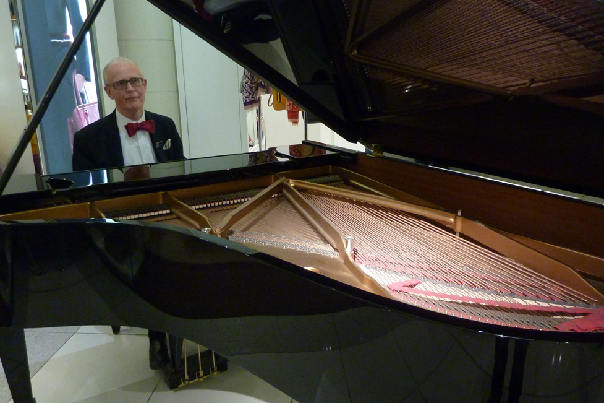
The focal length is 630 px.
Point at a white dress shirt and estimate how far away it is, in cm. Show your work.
Position in the image: (135, 143)
Edges: (119, 112), (144, 163)
Size in the image = √((144 − 119)² + (163 − 112)²) = 57 px
Actual size ≈ 25.3 cm
Depth = focal length × actual size ÷ size in the image = 630 × 25.3 ÷ 57 = 279.6 cm
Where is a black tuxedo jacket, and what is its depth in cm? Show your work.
Position in the image: (110, 143)
Edges: (72, 149), (179, 135)
Size in the image = √((179 − 72)² + (149 − 135)²) = 108 px
Actual size ≈ 46.4 cm
Depth = focal length × actual size ÷ size in the image = 630 × 46.4 ÷ 108 = 270.7 cm
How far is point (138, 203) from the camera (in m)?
2.09
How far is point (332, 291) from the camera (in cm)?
151.9
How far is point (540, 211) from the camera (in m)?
1.93
